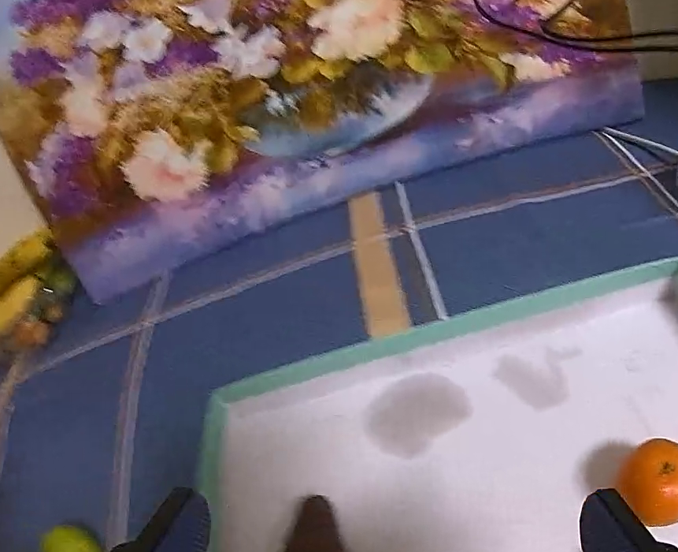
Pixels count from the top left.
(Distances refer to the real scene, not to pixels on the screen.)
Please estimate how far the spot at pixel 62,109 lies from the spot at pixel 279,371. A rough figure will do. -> 329 millimetres
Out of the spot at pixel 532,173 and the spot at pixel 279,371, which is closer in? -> the spot at pixel 279,371
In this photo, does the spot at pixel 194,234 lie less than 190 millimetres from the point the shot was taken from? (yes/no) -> no
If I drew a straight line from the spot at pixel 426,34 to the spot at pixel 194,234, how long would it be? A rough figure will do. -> 270 millimetres
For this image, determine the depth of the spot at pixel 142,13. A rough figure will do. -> 345 millimetres
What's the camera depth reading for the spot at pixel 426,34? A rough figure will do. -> 359 millimetres
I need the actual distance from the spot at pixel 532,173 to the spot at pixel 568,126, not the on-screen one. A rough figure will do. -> 74 millimetres
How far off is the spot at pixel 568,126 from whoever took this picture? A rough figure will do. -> 390 millimetres
